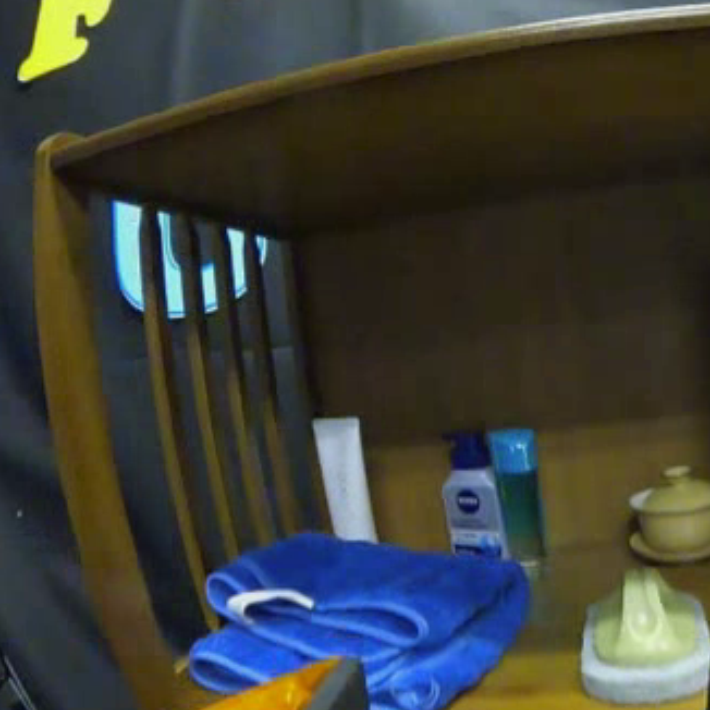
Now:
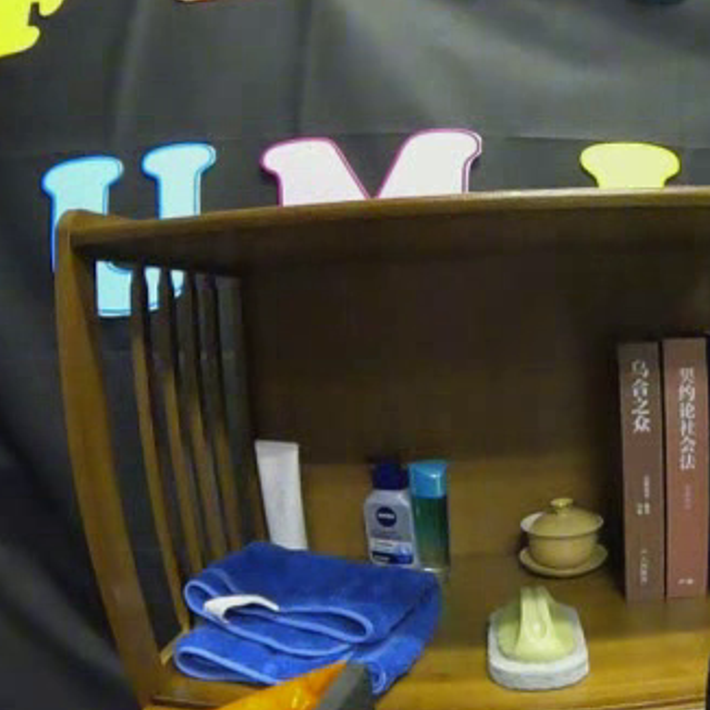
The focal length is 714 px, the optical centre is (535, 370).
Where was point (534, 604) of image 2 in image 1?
[641, 592]
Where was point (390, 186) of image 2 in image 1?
hidden
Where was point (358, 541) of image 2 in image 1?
[438, 534]
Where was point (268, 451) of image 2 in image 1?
[327, 431]
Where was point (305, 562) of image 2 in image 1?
[361, 554]
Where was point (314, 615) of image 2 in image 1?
[357, 612]
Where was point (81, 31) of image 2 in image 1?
[129, 36]
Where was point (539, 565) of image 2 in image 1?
[652, 549]
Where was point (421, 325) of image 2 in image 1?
[499, 275]
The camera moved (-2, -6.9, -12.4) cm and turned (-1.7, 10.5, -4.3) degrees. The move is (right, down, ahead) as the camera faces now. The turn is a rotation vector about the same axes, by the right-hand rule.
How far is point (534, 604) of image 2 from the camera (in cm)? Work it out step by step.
In image 1: (641, 592)
Lens distortion: too large to triangulate
Depth by eye ≈ 50.6 cm
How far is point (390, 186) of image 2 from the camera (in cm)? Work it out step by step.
In image 1: hidden, so can't triangulate
Depth by eye ≈ 107.4 cm
